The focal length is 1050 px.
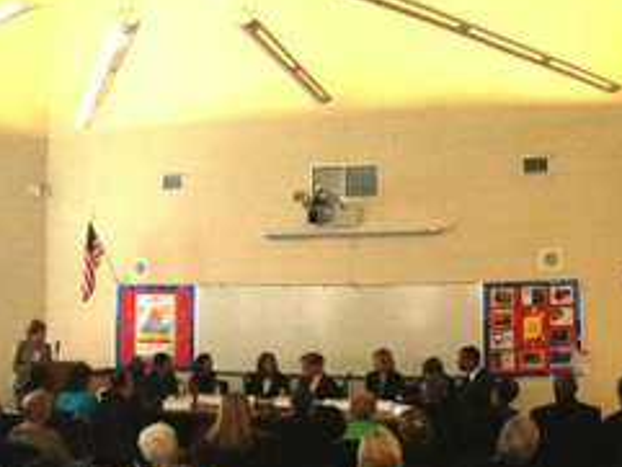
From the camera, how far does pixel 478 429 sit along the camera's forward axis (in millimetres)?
7931

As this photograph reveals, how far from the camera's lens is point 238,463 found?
21.0ft

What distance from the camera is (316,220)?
521 inches

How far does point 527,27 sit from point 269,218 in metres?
3.95

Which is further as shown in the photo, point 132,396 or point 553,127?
point 553,127

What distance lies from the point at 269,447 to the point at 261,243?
7.33 meters

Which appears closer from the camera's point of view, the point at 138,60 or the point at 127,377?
the point at 127,377

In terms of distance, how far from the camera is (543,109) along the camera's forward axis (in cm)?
1271

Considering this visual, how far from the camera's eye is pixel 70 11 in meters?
15.1

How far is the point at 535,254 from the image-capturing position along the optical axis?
12.6 metres

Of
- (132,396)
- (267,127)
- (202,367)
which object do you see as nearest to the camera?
(132,396)

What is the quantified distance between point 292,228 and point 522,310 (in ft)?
10.1

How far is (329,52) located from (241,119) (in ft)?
4.74

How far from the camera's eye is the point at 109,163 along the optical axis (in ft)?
48.0

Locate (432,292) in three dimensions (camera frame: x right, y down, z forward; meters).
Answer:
(1.48, 0.73, 12.90)

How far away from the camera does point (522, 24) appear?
1269 cm

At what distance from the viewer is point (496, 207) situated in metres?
12.8

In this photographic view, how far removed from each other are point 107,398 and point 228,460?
269cm

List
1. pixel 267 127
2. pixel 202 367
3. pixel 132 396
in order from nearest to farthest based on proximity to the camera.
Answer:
pixel 132 396 → pixel 202 367 → pixel 267 127

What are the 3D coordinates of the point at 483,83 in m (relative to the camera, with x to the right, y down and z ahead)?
(2.09, -1.80, 12.92)

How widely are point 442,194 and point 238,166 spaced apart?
8.92 ft

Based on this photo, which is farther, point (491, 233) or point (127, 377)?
point (491, 233)

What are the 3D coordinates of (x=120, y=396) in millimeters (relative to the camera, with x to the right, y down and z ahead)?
(-1642, 1397, 8895)
